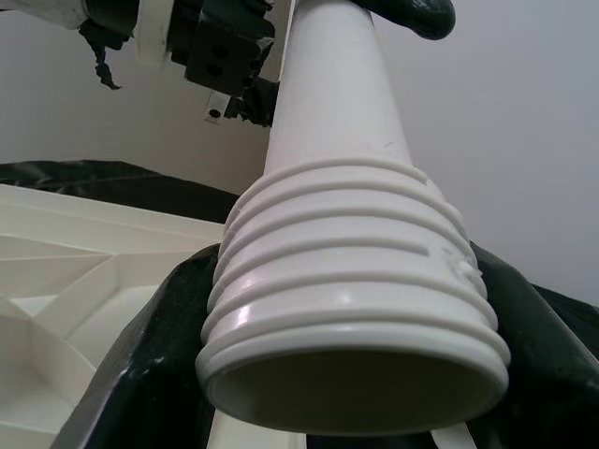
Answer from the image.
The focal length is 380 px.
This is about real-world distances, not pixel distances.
- straight-line distance point (462,257) to point (17,340): 29.4 centimeters.
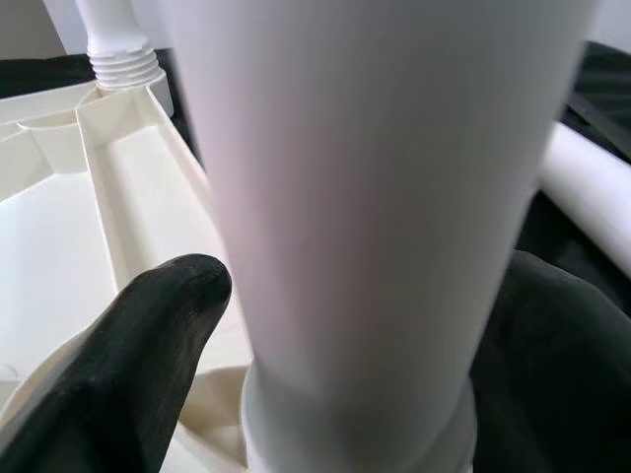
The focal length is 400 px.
- straight-line distance point (107,139) to point (190,188): 11.4 centimeters.
